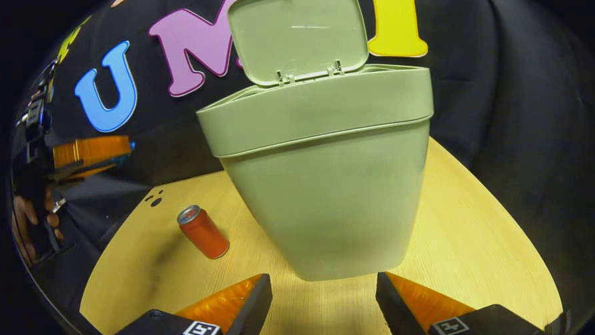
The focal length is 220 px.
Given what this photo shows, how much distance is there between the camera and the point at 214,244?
363 millimetres

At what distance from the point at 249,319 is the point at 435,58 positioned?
64.4 centimetres

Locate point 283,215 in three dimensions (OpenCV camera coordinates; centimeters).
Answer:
(-1.4, 5.2, 20.2)

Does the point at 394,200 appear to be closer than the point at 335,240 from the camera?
Yes

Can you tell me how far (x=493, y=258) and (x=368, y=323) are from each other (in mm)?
230

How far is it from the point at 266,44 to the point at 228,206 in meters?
0.44

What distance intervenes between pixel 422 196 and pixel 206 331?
430mm

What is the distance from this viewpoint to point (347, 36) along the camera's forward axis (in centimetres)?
26.1

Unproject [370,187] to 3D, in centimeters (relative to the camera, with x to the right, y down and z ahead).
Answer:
(6.4, 1.9, 17.8)

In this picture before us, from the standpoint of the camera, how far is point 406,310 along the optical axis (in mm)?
75

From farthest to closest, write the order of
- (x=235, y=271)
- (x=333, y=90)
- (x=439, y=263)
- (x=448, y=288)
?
1. (x=235, y=271)
2. (x=439, y=263)
3. (x=448, y=288)
4. (x=333, y=90)

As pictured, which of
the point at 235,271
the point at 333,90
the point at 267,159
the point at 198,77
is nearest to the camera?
the point at 333,90

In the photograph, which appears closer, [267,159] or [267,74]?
[267,159]

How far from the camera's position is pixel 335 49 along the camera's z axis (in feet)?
0.90

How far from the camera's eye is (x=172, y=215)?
572 millimetres

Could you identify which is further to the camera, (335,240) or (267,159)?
(335,240)

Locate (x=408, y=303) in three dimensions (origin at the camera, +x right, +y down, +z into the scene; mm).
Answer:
(59, 83, 81)

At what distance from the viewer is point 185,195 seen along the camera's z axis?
654 millimetres

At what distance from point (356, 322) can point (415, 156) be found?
246 millimetres

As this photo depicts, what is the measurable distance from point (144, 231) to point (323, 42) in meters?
0.74

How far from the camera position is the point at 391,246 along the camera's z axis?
0.23m

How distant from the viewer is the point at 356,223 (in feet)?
0.67

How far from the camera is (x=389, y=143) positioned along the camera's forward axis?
0.507 feet
